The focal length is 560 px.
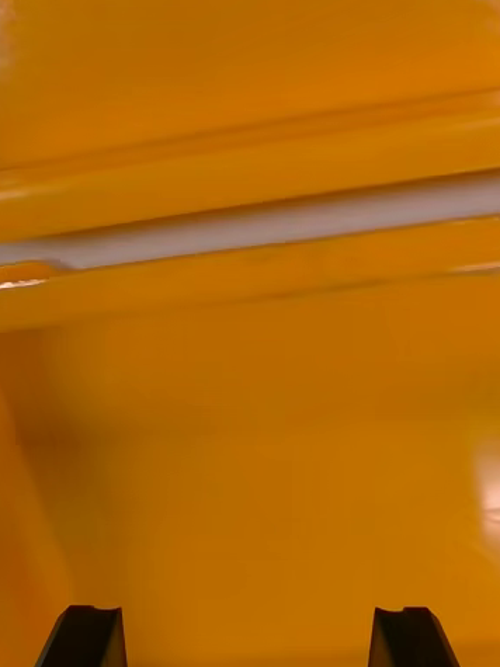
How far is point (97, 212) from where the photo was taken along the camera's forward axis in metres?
0.156

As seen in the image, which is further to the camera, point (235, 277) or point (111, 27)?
point (111, 27)

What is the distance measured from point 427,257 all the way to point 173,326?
11.6 cm

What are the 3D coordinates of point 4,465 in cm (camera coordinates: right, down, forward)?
(-11.2, 6.1, 25.1)

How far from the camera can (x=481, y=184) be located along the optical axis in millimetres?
207

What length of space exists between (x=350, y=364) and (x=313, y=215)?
0.218 ft

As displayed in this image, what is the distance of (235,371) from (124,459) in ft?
0.234

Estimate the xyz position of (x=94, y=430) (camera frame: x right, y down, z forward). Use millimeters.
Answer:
(-72, 45, 257)

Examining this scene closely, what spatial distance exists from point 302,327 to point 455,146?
104mm

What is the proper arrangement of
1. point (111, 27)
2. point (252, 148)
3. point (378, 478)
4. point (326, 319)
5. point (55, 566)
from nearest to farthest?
1. point (252, 148)
2. point (111, 27)
3. point (326, 319)
4. point (378, 478)
5. point (55, 566)

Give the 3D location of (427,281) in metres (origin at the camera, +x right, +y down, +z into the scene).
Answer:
(0.072, -0.021, 0.224)

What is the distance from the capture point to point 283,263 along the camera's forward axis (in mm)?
159

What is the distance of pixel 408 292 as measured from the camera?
22.6 cm

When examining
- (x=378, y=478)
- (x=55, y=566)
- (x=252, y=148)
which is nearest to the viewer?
(x=252, y=148)

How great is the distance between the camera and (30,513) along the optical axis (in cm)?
26.8

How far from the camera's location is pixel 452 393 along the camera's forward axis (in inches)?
9.56

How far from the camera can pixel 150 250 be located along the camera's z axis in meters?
0.225

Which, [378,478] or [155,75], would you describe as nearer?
[155,75]

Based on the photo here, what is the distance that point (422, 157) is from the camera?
14.9cm

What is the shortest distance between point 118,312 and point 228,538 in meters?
0.159

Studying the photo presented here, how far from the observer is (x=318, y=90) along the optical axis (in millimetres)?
203

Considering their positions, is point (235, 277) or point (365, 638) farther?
point (365, 638)
